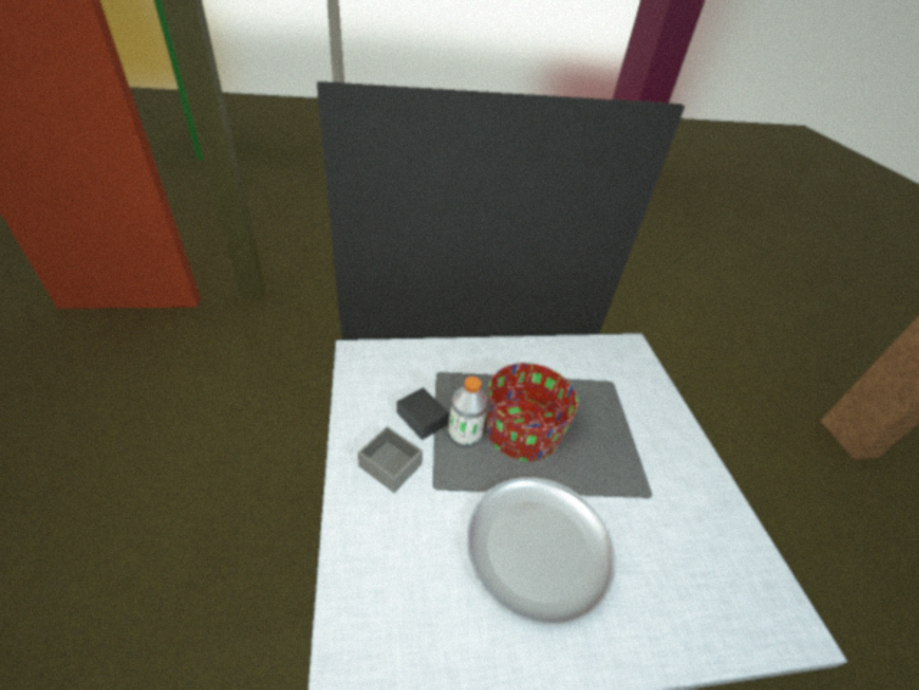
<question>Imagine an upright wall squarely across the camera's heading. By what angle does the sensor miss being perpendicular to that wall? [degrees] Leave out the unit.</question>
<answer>48</answer>
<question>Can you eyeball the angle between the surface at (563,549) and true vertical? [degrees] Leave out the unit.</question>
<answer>90</answer>
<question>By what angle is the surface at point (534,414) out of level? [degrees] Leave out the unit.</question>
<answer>0</answer>
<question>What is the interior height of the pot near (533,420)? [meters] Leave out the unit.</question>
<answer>0.105</answer>
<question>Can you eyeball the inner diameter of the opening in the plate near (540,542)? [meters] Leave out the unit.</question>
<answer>0.251</answer>
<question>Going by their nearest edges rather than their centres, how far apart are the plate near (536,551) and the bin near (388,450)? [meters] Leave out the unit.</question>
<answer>0.135</answer>
